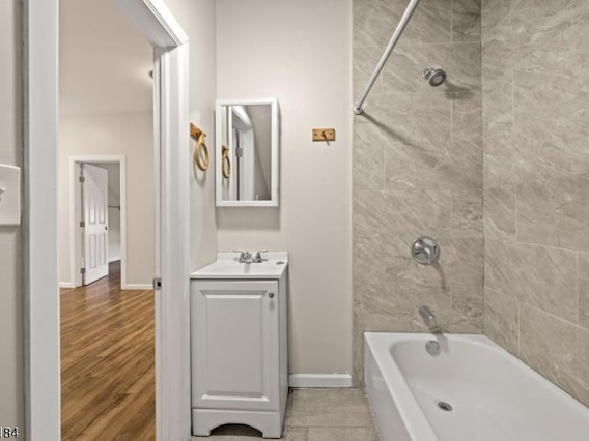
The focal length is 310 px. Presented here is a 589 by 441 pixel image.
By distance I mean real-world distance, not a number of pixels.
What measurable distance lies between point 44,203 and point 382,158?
5.75ft

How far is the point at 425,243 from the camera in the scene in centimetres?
191

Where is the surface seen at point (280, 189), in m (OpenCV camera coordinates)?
(-0.10, -0.21, 2.10)

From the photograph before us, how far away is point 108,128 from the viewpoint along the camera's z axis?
177 inches

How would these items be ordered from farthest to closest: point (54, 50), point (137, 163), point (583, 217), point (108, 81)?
point (137, 163)
point (108, 81)
point (583, 217)
point (54, 50)

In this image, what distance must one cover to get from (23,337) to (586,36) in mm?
2025

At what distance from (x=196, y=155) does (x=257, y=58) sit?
92 cm

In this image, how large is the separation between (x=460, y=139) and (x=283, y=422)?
1968 millimetres

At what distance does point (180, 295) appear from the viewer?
1.50m

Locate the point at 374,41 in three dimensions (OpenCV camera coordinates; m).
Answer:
(0.52, -1.17, 2.00)

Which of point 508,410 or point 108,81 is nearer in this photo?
point 508,410

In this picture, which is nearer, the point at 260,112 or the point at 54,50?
the point at 54,50

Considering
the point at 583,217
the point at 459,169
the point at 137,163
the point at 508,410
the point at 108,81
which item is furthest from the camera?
the point at 137,163

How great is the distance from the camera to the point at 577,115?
1.24 metres

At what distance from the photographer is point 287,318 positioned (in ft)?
6.79

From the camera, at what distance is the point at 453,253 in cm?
192

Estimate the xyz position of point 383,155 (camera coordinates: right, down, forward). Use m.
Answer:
(0.57, -0.42, 1.97)

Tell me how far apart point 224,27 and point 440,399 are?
268 centimetres

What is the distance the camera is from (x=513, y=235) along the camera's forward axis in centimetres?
164

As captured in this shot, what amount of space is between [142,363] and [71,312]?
5.86 feet

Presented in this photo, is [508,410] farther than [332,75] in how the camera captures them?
No

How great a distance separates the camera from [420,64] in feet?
6.41

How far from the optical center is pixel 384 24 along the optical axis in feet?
6.53
